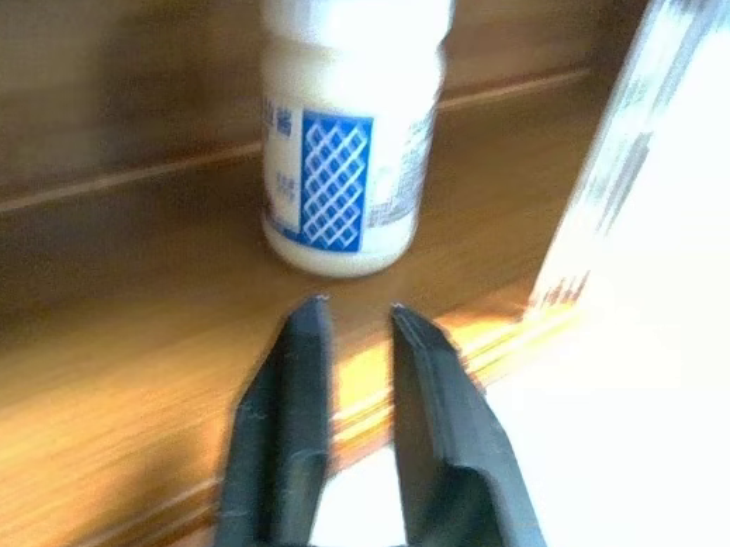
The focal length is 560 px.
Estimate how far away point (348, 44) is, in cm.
16.7
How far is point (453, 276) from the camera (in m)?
0.22
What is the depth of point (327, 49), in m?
0.17
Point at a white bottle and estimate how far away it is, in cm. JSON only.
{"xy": [353, 68], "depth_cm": 17.1}
